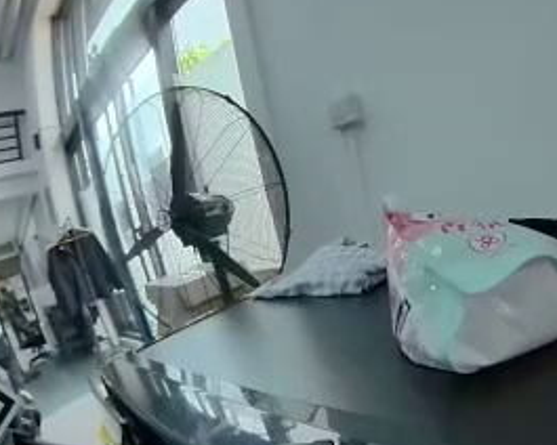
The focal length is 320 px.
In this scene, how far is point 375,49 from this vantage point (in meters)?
0.832

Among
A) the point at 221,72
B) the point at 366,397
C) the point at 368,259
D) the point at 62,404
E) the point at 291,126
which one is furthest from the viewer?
the point at 62,404

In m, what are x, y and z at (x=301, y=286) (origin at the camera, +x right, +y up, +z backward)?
(0.034, -0.098, -0.477)

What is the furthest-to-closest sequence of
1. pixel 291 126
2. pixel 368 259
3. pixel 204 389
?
1. pixel 291 126
2. pixel 368 259
3. pixel 204 389

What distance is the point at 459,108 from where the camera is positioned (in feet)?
2.298

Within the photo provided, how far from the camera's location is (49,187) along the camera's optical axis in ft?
12.154

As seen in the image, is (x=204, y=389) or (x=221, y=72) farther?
(x=221, y=72)

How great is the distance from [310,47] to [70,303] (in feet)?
10.288

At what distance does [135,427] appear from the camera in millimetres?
241

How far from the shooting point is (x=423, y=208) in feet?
2.638

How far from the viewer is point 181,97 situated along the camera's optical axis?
3.126 ft

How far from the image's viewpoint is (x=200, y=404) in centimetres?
22.6

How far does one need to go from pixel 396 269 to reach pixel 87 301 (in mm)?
3470

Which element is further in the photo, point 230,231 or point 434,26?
point 230,231

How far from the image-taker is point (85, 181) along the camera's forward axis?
3643 millimetres

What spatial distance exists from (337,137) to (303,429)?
2.963 feet

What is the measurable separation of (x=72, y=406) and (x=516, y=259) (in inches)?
122.93

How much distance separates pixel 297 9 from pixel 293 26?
0.057 m

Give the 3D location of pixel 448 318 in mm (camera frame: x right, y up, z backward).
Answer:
(90, -49, -147)

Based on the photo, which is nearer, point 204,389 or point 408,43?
point 204,389

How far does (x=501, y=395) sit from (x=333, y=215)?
2.970ft

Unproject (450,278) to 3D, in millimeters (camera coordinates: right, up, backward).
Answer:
(89, -27, -146)

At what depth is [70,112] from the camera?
140.27 inches
